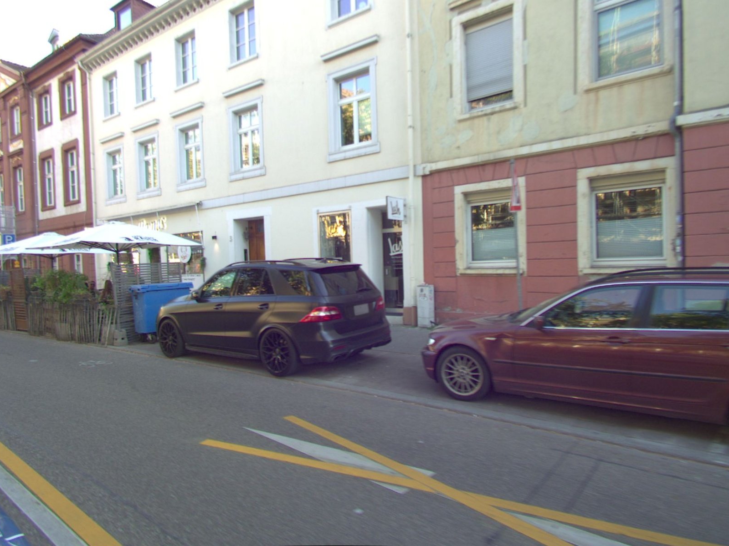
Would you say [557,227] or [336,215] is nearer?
[557,227]

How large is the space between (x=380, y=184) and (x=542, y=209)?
3826 millimetres

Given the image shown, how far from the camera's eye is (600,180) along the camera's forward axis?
8.61m

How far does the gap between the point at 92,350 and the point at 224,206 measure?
238 inches

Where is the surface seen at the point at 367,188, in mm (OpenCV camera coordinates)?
(66, -2042, 11289)

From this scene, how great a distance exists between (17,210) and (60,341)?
16.6 meters

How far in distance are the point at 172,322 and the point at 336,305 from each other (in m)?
3.47

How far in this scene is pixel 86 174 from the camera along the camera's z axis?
18.9 metres

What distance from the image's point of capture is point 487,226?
1170cm

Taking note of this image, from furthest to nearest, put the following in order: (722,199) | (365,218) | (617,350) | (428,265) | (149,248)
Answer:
1. (149,248)
2. (365,218)
3. (428,265)
4. (722,199)
5. (617,350)

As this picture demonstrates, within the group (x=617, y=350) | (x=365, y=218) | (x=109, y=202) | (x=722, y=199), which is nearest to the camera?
(x=617, y=350)

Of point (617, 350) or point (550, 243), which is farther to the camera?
point (550, 243)

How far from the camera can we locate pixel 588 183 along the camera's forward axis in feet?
28.0

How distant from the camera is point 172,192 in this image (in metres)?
15.7

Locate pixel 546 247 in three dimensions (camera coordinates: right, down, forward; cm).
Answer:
(349, -47, 896)

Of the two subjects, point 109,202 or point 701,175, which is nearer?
point 701,175

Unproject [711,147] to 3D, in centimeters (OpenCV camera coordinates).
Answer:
(531, -187, 730)

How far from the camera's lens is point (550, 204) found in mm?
8910

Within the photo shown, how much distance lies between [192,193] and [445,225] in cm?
921

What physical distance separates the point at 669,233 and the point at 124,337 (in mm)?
10851

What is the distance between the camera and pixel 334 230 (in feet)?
39.5

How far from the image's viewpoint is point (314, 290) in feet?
20.4

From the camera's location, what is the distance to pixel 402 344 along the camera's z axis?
343 inches
